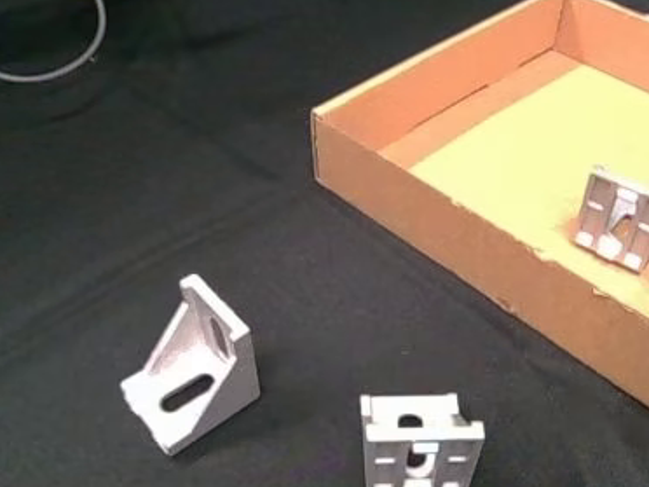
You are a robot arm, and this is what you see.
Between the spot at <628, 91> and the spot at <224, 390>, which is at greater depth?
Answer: spot at <628, 91>
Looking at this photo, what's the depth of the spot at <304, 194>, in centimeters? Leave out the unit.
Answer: 34.1
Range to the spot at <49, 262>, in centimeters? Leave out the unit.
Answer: 31.0
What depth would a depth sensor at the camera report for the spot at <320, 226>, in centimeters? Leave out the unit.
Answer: 32.5
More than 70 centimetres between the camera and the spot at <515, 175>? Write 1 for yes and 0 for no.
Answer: 0
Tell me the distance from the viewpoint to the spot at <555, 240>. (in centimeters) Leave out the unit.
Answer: 31.3
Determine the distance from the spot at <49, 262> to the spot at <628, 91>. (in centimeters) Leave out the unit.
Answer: 32.9
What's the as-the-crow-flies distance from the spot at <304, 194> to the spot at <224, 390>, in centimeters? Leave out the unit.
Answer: 13.2
